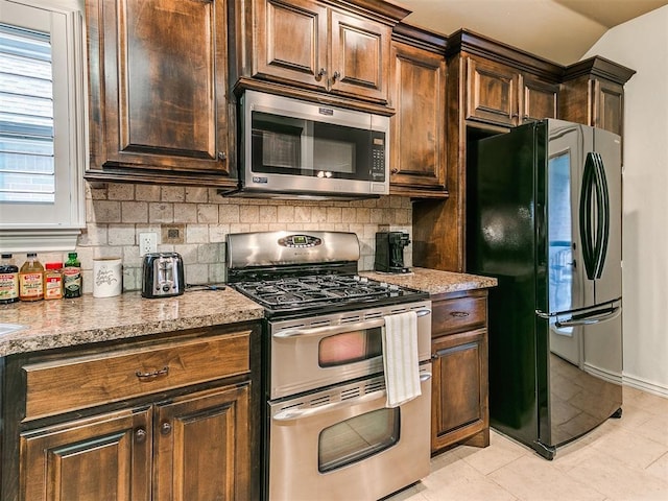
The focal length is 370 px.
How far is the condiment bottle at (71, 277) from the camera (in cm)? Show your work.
Edges: (73, 251), (72, 298)
True size ≈ 20.2 cm
Apparent size = sqrt((73 - 72)^2 + (298 - 251)^2) = 47 px
Depth = focal length * true size / apparent size = 370 * 20.2 / 47 = 159.0 cm
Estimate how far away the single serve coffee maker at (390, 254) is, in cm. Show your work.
Edges: (392, 231), (392, 272)
True size ≈ 27.3 cm
Apparent size = 272 - 231 = 41 px
Depth = focal length * true size / apparent size = 370 * 27.3 / 41 = 246.4 cm
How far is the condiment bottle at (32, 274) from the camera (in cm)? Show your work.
Edges: (32, 252), (31, 301)
True size ≈ 20.1 cm
Apparent size = sqrt((32 - 31)^2 + (301 - 252)^2) = 49 px
Depth = focal length * true size / apparent size = 370 * 20.1 / 49 = 151.8 cm
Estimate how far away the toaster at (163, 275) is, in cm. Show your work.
Edges: (163, 252), (163, 297)
True size ≈ 20.2 cm
Apparent size = 297 - 252 = 45 px
Depth = focal length * true size / apparent size = 370 * 20.2 / 45 = 166.1 cm
